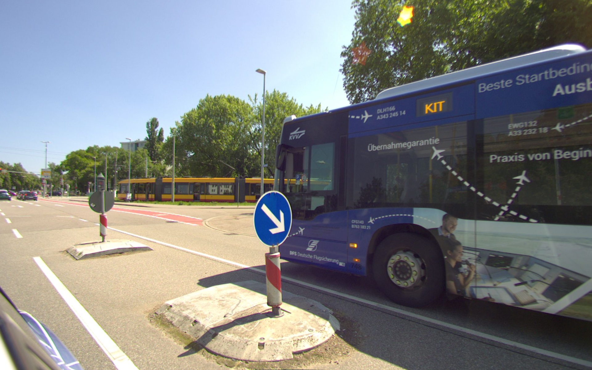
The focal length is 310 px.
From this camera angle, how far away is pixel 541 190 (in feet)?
10.2

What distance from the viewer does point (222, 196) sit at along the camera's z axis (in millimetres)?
38840

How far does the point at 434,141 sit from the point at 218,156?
53.9 metres

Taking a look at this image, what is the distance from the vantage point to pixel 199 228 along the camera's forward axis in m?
13.9

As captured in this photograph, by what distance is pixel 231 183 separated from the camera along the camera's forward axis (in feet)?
127

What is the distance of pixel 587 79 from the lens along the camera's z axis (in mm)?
2934

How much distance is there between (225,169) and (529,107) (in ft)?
164

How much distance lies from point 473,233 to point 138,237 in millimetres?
9829

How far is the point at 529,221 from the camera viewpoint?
10.4ft

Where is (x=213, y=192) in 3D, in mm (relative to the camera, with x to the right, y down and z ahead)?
(-10637, 1192, 41756)

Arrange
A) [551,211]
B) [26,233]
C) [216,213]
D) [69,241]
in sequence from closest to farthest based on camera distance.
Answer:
[551,211]
[69,241]
[26,233]
[216,213]

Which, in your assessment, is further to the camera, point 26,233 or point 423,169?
point 26,233

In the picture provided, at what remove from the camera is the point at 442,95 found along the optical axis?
383 cm

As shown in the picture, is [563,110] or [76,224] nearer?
[563,110]

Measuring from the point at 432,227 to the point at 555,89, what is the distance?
6.05ft

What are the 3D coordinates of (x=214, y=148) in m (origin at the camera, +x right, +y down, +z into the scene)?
(-12.95, -5.74, 51.52)

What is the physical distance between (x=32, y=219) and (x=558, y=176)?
70.3 feet

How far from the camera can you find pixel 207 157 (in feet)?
190

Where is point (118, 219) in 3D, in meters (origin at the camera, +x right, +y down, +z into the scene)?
(-9.73, 1.93, 17.32)

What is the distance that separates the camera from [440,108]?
3854 mm

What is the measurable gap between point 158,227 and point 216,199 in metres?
25.5

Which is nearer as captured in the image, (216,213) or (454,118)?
(454,118)

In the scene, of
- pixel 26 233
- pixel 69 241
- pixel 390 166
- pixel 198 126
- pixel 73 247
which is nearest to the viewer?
pixel 390 166
